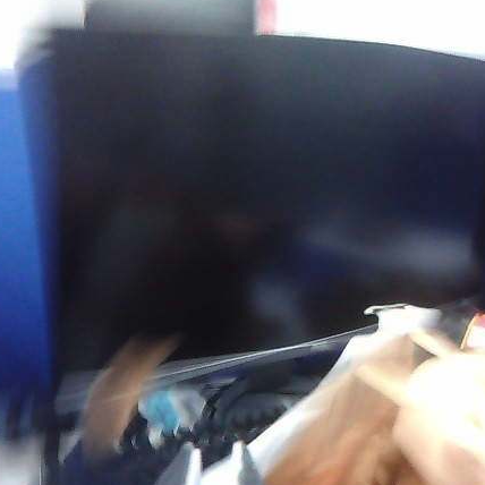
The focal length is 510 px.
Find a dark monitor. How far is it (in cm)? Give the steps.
Pixel: (260, 188)
Endpoints: (273, 37), (295, 342)
Apparent size = sqrt((295 - 273)^2 + (342 - 37)^2) = 306 px
Physical size ≈ 33.7 cm
Depth = focal length * physical size / apparent size = 510 * 33.7 / 306 = 56.2 cm
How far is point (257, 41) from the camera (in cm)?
48.2
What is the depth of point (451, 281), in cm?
72.1
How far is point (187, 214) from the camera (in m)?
0.498
